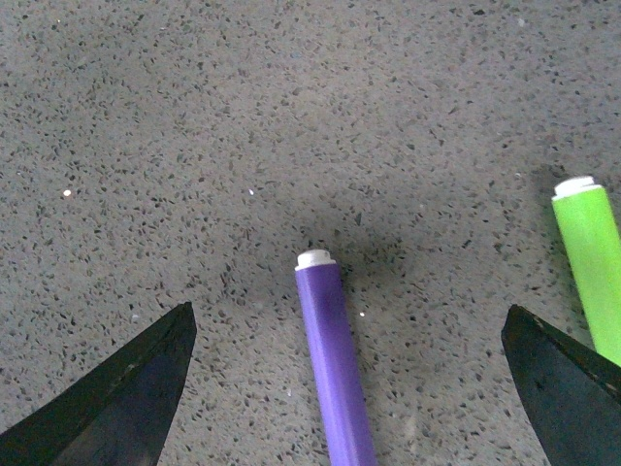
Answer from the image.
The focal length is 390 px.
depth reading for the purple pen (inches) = 5.3
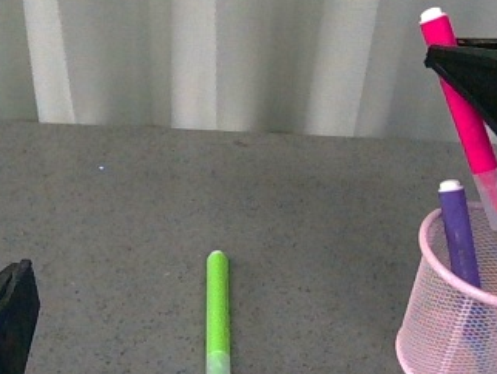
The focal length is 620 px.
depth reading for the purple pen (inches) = 14.7
